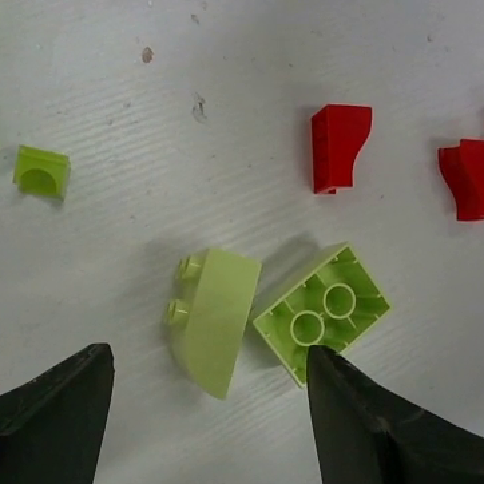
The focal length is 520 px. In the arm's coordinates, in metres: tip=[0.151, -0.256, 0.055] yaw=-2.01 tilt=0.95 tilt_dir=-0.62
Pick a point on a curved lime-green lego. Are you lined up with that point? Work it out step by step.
Curved lime-green lego: pixel (217, 281)
Where the gripper would land if lowered straight down: (201, 351)
Gap right in the picture ≈ 0.005 m
Gap up in the picture ≈ 0.023 m
Picture right, in the arm's axes = (cos(yaw), sin(yaw)) = (cos(-2.01), sin(-2.01)) = (-0.425, -0.905)
Picture up, in the arm's axes = (-sin(yaw), cos(yaw)) = (0.905, -0.425)
Move = gap right × picture right + gap up × picture up = 0.005 × (-0.425, -0.905) + 0.023 × (0.905, -0.425) = (0.019, -0.014) m
Target = tip + move = (0.151, -0.256) + (0.019, -0.014) = (0.170, -0.270) m
Length of the move = √(0.019² + (-0.014)²) = 0.024 m
Lined up (within 0.02 m)? 0.024 ≥ 0.02, so no
